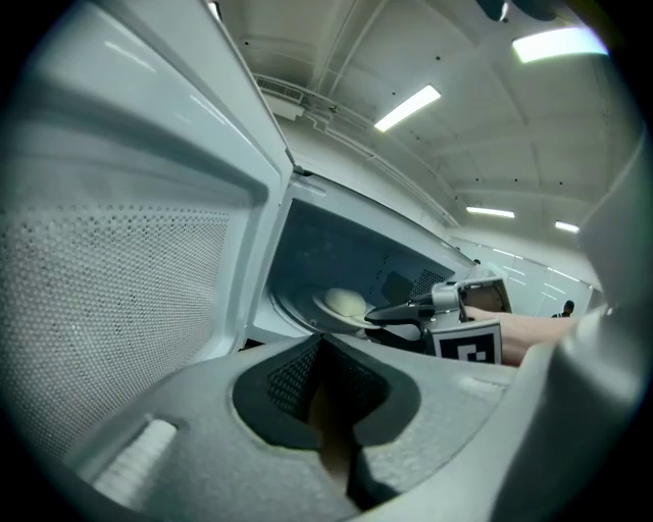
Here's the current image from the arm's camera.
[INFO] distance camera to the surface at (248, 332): 0.195 m
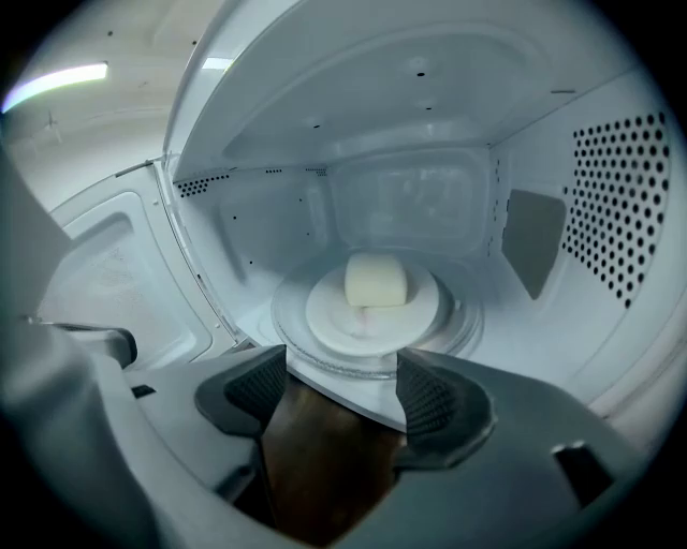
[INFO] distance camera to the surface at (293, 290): 0.220 m
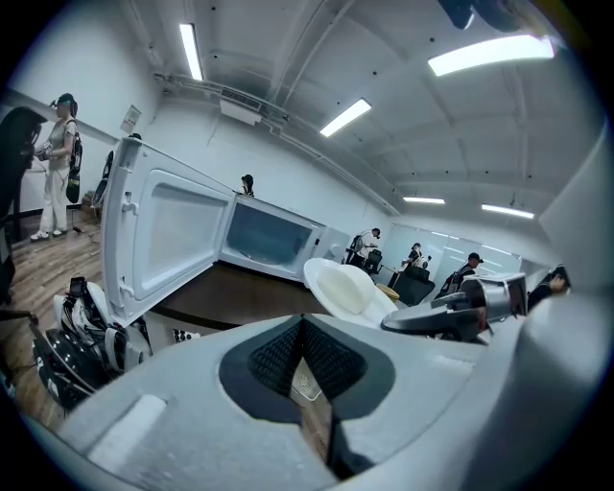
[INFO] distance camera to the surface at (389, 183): 3.927 m
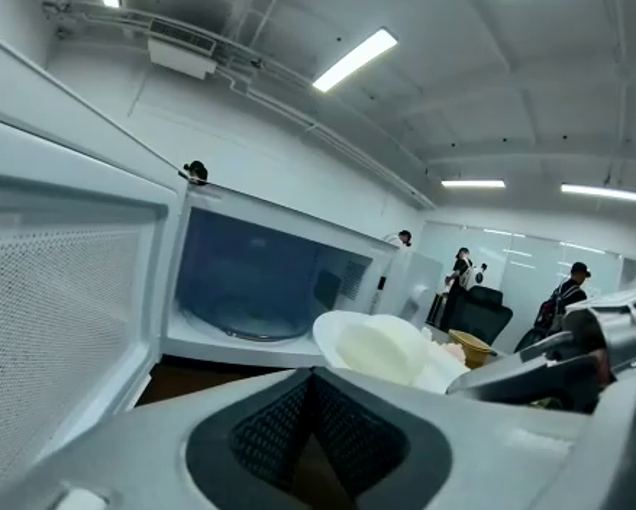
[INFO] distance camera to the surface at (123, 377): 0.148 m
